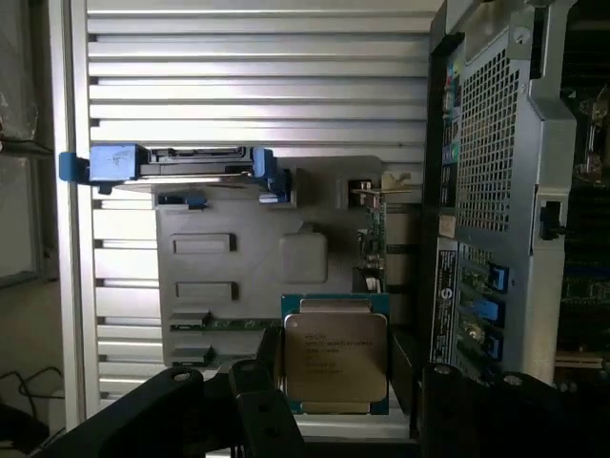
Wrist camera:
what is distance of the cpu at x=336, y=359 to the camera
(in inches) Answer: 5.3 in.
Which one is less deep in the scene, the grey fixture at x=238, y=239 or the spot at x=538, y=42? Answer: The spot at x=538, y=42.
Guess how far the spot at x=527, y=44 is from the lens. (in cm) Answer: 19.5 cm.
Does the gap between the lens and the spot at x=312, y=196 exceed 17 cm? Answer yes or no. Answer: Yes.
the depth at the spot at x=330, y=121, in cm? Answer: 35.6 cm.
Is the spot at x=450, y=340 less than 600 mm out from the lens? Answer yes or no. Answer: Yes.
